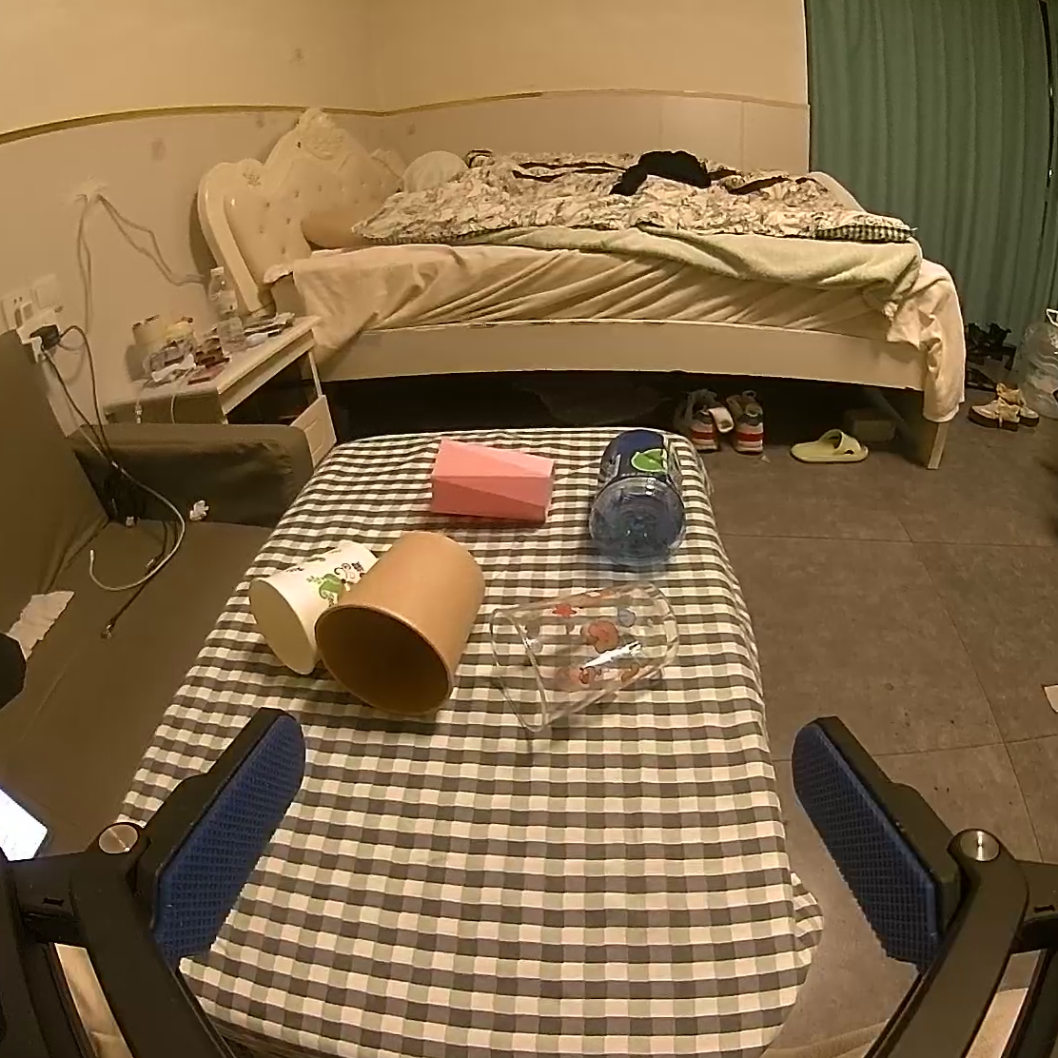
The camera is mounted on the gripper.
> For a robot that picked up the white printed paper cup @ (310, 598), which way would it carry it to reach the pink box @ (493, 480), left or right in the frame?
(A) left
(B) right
(B)
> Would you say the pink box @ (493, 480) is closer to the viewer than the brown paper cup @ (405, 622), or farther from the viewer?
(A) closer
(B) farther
(B)
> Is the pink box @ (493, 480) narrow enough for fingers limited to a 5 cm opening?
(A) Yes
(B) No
(B)
